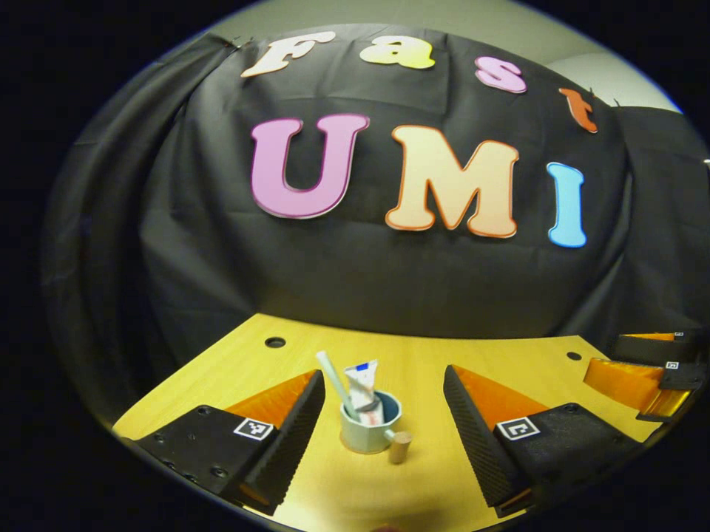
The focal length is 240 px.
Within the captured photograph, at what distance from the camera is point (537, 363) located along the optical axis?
1.446 ft

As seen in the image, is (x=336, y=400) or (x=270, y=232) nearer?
(x=336, y=400)

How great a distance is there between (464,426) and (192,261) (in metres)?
0.718

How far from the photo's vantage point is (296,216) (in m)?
0.544

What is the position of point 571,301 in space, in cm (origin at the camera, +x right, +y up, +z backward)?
(68.9, -13.1, -51.5)

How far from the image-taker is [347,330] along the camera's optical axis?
61.0 cm

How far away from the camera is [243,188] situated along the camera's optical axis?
53.5 centimetres

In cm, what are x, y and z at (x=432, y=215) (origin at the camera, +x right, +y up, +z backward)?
(17.7, 13.5, -51.8)

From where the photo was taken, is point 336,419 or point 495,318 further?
point 495,318

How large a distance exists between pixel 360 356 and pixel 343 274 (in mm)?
225

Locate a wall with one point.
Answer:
(602,70)

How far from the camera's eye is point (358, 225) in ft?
1.774

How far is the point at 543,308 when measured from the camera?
53.4 cm

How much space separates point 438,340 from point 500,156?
1.910ft

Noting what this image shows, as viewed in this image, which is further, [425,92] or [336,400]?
[425,92]

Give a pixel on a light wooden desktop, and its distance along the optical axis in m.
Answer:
[432, 355], 0.499 m

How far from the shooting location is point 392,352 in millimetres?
511

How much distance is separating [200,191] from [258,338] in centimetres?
48.2

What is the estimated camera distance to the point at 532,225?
18.98 inches
